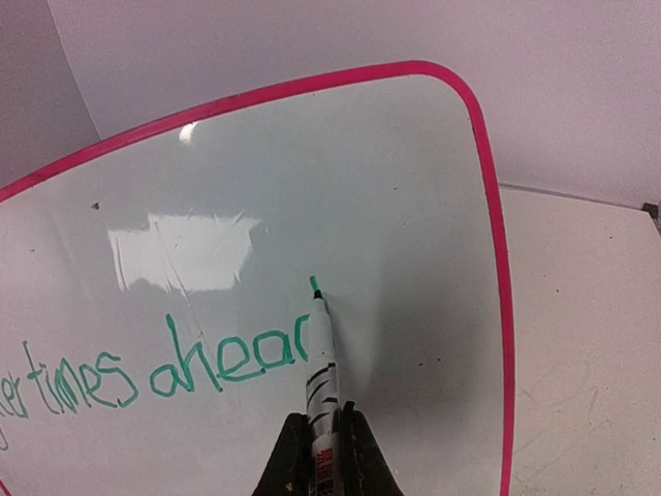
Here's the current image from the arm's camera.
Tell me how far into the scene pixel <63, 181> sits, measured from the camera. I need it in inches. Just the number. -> 4.7
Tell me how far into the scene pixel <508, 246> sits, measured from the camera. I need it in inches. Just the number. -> 15.2
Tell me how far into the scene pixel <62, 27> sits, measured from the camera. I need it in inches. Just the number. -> 20.1
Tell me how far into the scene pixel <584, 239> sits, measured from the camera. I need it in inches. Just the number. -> 14.7
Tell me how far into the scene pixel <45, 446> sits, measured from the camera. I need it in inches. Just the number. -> 5.6
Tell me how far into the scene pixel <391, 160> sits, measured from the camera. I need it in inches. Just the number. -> 4.9
